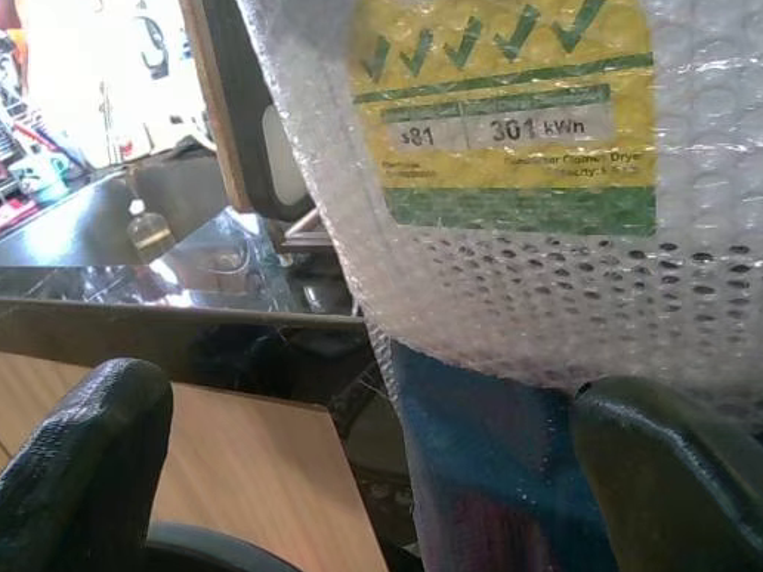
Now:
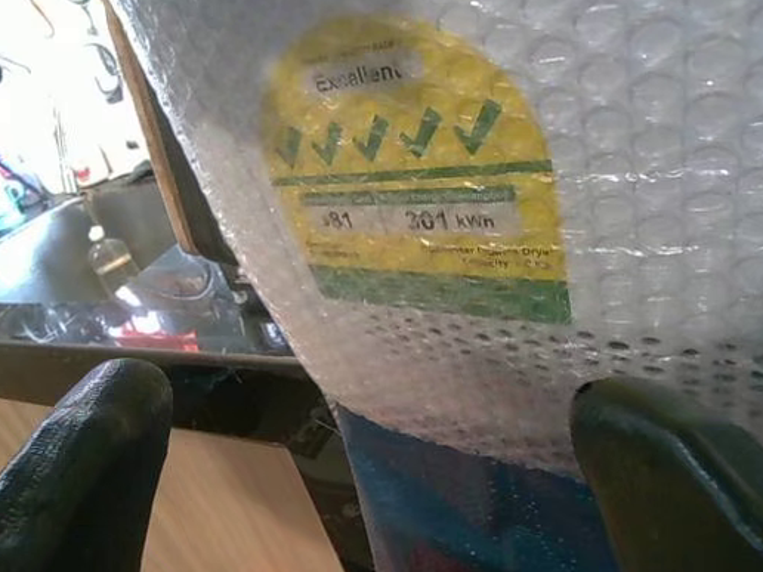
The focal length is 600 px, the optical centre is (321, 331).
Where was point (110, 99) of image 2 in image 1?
[155, 74]
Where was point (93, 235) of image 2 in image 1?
[134, 209]
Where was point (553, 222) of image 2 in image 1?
[648, 120]
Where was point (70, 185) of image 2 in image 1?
[115, 156]
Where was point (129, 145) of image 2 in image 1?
[172, 120]
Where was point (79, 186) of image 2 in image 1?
[122, 159]
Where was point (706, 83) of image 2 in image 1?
out of view
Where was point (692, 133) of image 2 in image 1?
out of view
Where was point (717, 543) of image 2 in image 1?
on the gripper
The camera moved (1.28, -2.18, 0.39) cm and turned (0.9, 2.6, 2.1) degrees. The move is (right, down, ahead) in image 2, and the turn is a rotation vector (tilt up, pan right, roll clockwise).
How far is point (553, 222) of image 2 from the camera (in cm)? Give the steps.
Match in image 1: (648, 120)
Lens distortion: small
Without the rotation = (648, 120) rotated by (-0.9, -2.6, -2.1) degrees = (604, 124)
Disparity in y = 124 − 222 = -98 px
Pixels from centre = 124 − 331 = -207 px
Depth = (focal length × move down − pixels from centre × move ahead) ÷ disparity = (600 × (-2.18) − (-207) × 0.39) ÷ (-98) = (-1308 − (-80.73)) ÷ (-98) = -1227.27 ÷ (-98) = 12.5 cm
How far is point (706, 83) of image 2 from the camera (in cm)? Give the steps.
Match in image 1: out of view, so can't triangulate
Estimated depth ≈ 9.6 cm
